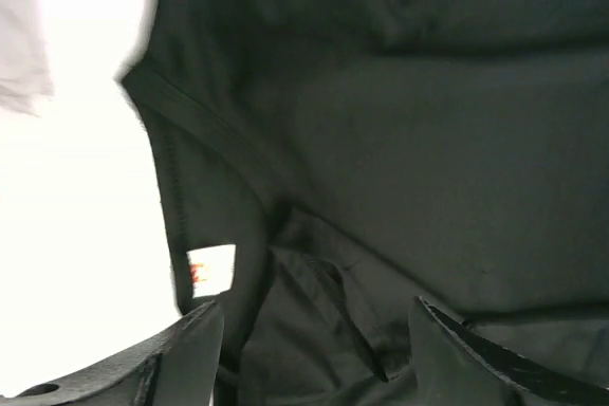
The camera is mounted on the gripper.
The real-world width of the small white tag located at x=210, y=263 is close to 1.0 inches.
